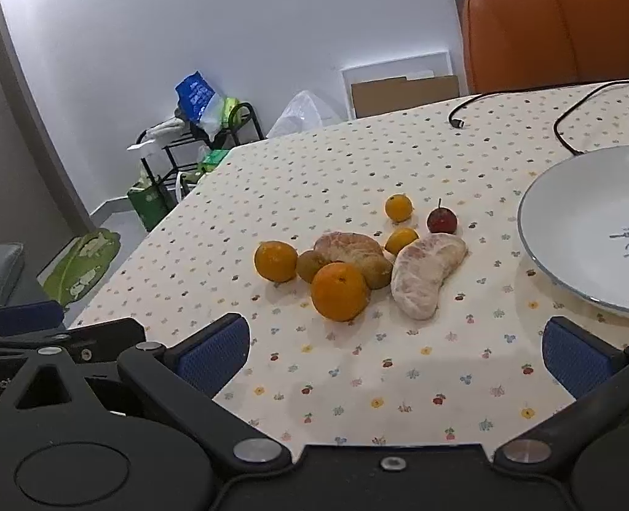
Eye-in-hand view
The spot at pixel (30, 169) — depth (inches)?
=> Roughly 96.1 in
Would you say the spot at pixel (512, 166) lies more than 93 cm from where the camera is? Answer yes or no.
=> No
